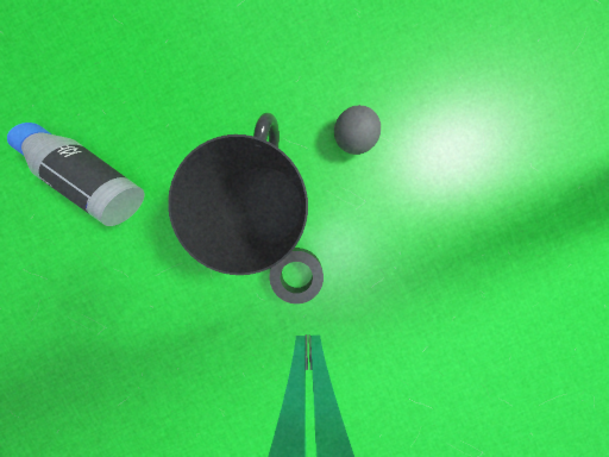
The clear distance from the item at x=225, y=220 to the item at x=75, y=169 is 7.5 cm.
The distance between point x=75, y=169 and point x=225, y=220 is 13.1 cm.
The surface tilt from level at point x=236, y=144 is 88°.
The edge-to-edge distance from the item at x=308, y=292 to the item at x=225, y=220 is 0.9 cm.
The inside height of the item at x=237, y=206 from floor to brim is 9.8 cm.
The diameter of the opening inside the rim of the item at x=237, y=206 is 8.8 cm.
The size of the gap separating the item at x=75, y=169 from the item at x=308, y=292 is 14.7 cm.
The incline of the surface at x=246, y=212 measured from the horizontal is 0°.
